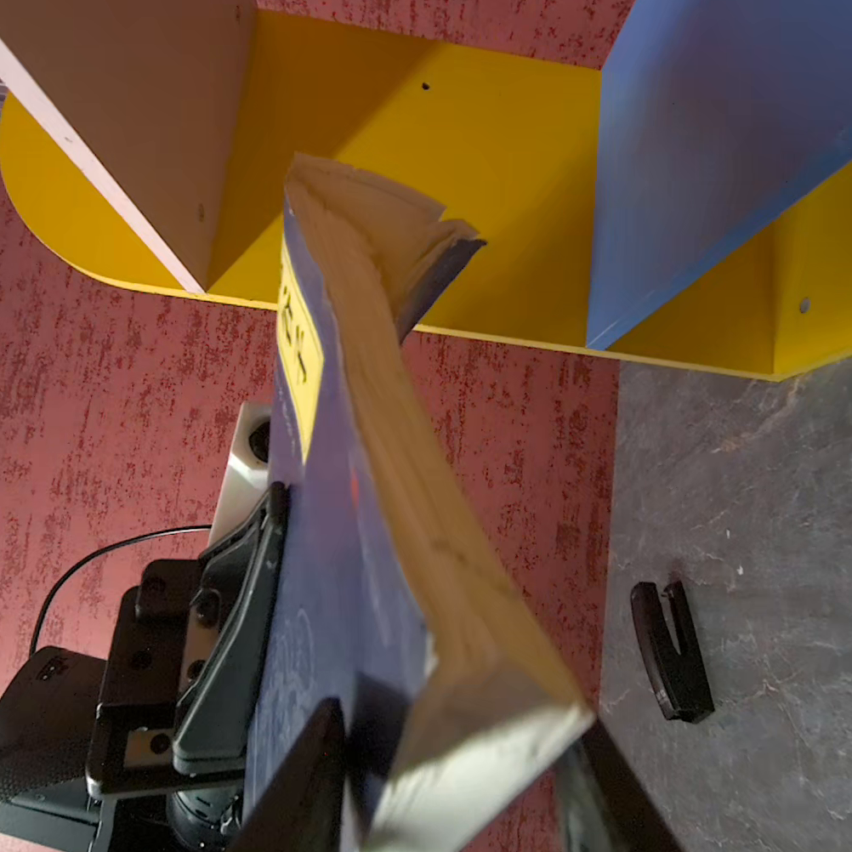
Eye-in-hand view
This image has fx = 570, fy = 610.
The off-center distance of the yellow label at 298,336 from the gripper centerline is 4 cm to the left.
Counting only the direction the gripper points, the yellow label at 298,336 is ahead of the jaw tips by 8 cm.
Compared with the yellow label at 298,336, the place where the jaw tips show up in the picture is lower.
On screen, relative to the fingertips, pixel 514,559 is higher.
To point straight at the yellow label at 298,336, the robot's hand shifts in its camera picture up.
